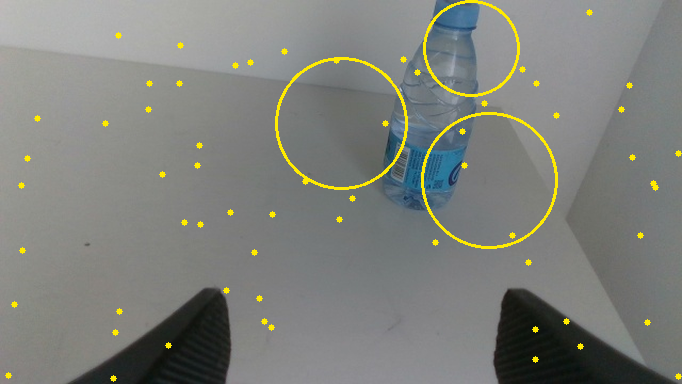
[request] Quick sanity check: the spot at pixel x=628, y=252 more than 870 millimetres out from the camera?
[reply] No.
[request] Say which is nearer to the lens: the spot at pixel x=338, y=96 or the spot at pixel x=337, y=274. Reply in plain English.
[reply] The spot at pixel x=337, y=274, it seems.
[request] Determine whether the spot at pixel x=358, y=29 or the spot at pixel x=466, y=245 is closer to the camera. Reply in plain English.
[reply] It looks like the spot at pixel x=466, y=245 is nearer.
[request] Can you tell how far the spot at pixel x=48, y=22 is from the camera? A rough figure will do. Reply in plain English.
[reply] Looks like 605 millimetres.
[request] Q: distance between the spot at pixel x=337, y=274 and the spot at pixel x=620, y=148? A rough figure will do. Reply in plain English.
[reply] Straight line: 447 millimetres.
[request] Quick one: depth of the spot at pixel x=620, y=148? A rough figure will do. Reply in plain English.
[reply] 601 millimetres.
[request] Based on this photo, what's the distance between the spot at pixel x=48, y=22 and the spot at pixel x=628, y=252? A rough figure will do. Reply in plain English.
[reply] It's about 761 millimetres.
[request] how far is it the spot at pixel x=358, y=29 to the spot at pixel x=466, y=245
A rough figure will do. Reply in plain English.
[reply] Close to 331 millimetres.
